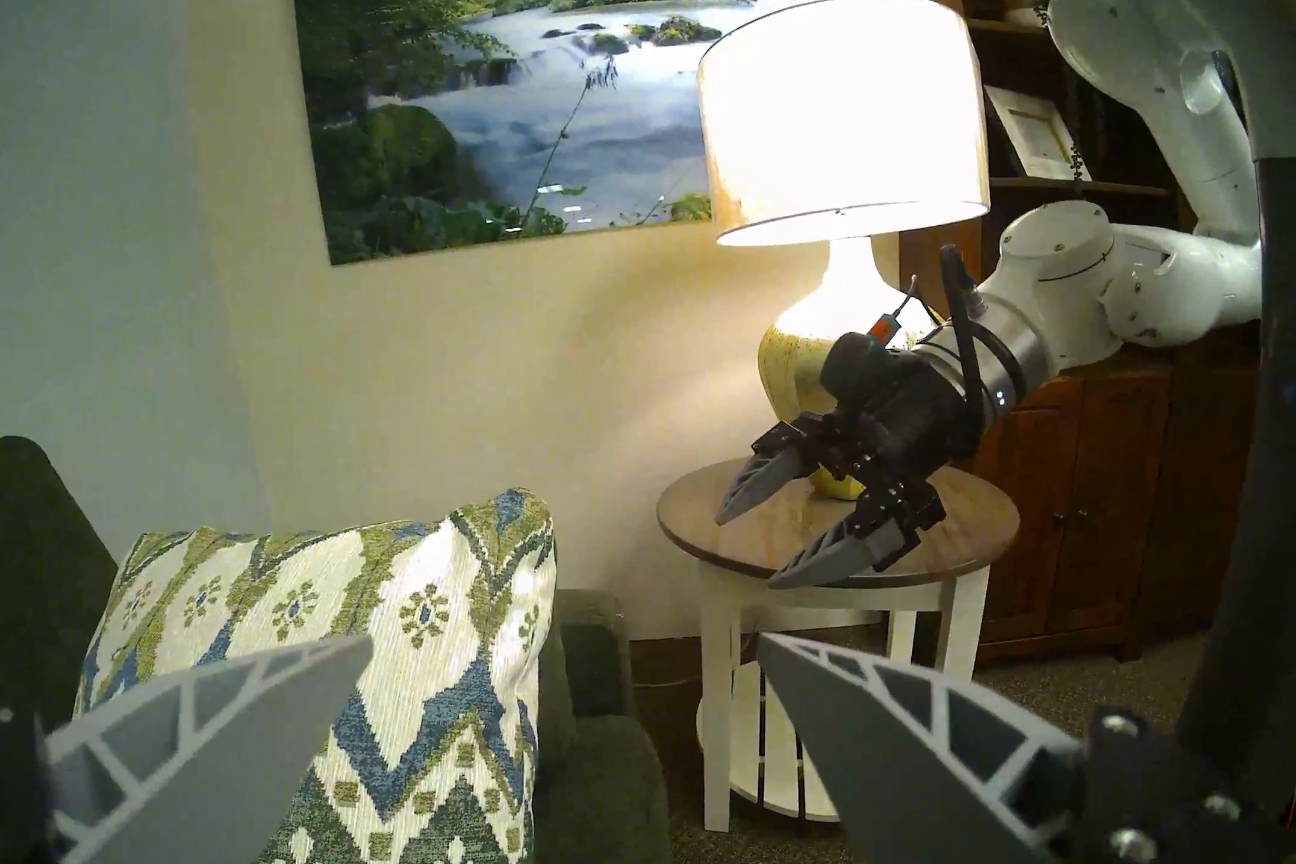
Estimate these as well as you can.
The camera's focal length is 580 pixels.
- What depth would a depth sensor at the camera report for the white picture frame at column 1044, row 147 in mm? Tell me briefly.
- Roughly 1012 millimetres.
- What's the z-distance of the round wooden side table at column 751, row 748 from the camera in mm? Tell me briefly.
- Maybe 1134 millimetres.
